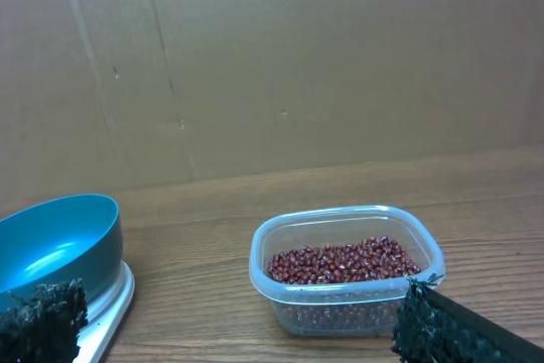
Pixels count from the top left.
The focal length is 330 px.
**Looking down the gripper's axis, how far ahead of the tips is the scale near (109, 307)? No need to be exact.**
18 cm

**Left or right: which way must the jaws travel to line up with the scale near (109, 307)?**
left

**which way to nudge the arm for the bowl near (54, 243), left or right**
left

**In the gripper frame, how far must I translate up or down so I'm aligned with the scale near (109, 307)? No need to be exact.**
down by 18 cm

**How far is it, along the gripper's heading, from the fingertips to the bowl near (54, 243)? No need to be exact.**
26 cm

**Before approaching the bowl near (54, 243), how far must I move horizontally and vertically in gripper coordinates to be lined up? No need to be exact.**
left by 24 cm, down by 17 cm

